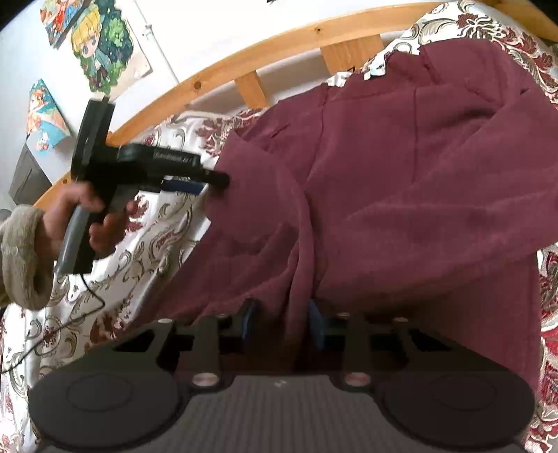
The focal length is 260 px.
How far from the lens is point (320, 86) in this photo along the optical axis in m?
0.398

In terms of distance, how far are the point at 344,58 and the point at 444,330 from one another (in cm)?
47.7

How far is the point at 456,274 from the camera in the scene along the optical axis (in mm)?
130

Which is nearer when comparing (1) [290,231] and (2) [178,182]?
(1) [290,231]

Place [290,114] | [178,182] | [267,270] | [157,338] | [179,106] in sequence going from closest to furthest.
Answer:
[157,338] → [267,270] → [178,182] → [290,114] → [179,106]

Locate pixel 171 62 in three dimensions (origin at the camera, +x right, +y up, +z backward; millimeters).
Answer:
(-273, 424, -528)

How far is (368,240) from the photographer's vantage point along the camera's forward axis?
192 millimetres

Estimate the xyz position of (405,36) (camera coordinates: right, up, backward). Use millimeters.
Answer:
(196, 304, -291)

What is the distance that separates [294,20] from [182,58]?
28.8cm

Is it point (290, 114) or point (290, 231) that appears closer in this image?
point (290, 231)

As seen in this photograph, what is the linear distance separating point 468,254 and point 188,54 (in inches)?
26.53

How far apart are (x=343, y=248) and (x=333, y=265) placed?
0.058 ft

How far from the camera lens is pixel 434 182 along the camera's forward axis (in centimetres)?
17.8

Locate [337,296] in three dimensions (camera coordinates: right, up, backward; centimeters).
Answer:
(4.0, -4.8, -17.1)

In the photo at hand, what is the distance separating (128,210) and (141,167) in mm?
55

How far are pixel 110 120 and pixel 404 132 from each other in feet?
0.985

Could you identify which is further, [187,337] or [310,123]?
[310,123]

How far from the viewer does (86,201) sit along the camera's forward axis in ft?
0.674

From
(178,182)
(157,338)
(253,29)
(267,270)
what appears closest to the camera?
(157,338)

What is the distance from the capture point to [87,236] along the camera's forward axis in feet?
0.700

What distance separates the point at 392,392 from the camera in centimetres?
4.6

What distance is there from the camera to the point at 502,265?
10.9 cm

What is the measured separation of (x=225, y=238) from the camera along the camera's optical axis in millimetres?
287
